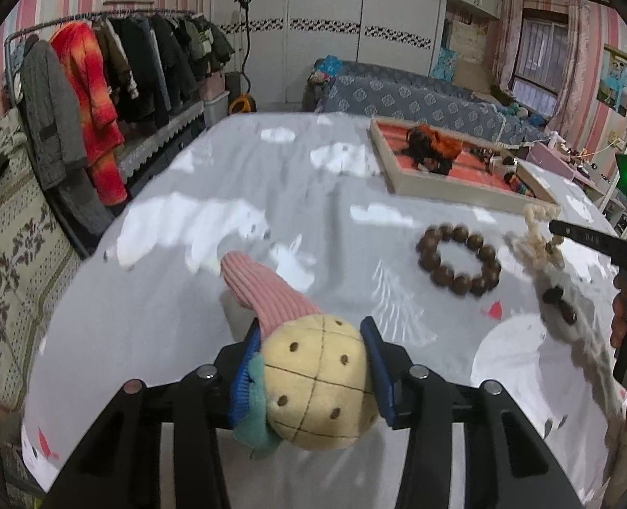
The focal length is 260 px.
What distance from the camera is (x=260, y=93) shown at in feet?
9.789

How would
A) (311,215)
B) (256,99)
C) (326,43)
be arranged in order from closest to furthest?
1. (311,215)
2. (326,43)
3. (256,99)

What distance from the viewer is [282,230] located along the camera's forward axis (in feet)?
0.821

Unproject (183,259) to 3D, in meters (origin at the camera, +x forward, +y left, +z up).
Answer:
(0.213, 0.117, -0.005)

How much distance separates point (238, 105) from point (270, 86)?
1.990ft

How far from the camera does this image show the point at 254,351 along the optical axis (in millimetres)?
92

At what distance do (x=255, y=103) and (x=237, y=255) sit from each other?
3675 mm

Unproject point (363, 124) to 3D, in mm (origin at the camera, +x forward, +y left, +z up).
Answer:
(487, -105, 272)

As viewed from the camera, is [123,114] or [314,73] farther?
[314,73]

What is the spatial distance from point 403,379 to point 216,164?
35.1cm

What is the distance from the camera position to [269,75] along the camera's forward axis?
2805 mm

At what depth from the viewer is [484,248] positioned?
0.234m

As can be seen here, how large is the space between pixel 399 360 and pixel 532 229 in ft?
0.882

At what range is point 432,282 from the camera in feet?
0.704

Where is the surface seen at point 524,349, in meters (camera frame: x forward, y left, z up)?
(0.162, -0.188, -0.084)

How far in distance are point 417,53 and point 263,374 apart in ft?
12.713

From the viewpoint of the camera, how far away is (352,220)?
0.875ft

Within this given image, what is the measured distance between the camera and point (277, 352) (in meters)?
0.089

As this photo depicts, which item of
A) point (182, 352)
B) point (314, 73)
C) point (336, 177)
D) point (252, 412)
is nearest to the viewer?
point (252, 412)

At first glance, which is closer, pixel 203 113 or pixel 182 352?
pixel 182 352

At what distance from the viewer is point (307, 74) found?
2.814 m

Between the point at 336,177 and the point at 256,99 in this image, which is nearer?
the point at 336,177
